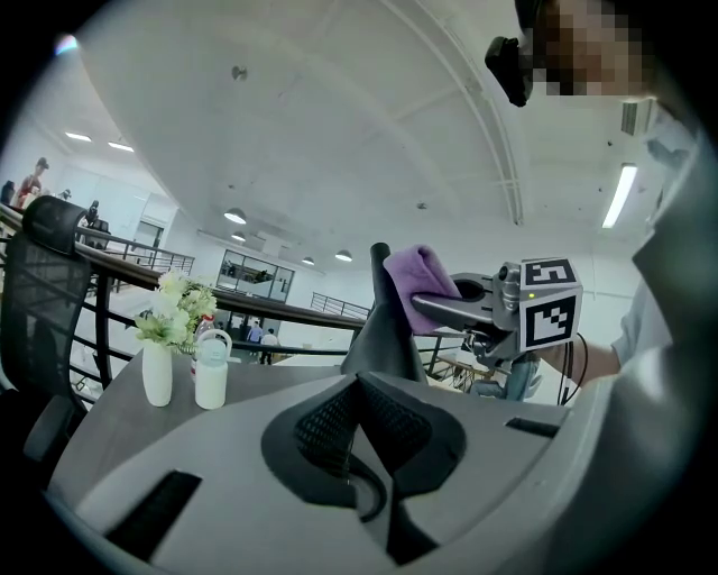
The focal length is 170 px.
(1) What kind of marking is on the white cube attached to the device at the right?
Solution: Black-and-white square marker patterns
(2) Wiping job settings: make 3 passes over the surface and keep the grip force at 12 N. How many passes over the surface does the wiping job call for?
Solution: The job calls for 3 passes over the surface.
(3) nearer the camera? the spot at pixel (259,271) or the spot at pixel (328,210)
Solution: The spot at pixel (328,210)
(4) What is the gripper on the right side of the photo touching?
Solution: A purple cloth
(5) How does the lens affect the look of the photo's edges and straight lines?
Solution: The wide fisheye lens bends straight lines and leaves the corners dark.
